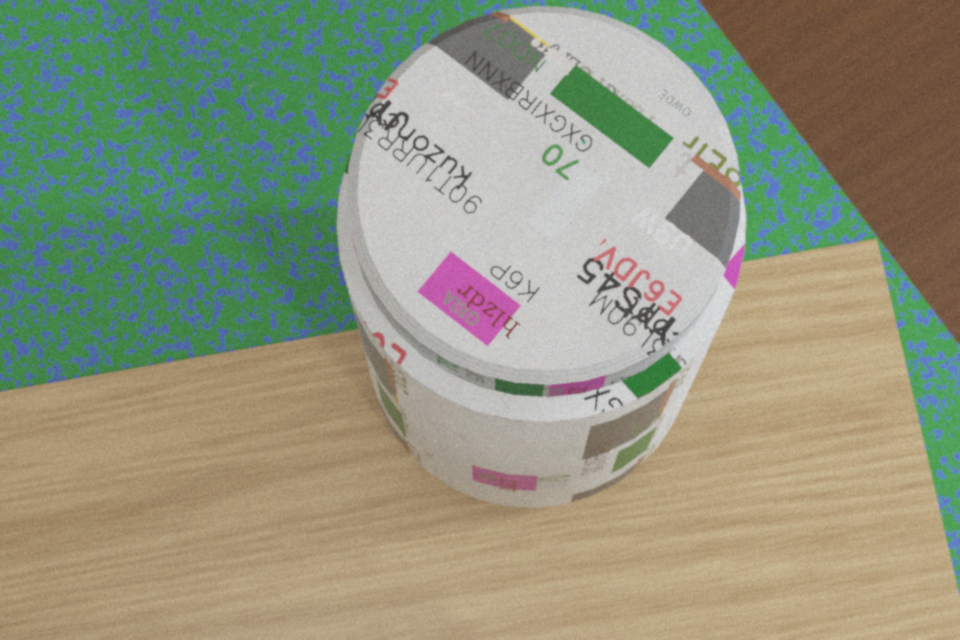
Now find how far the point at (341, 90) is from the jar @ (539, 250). 15.8 cm
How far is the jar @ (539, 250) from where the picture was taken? 35.1 cm
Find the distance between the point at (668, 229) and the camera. 35.2 cm
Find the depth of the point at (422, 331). 34.9 cm
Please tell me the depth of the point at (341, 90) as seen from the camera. 49.7 cm
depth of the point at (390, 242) 35.2 cm
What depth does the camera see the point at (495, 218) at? 35.3 cm
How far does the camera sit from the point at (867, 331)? 48.1 cm
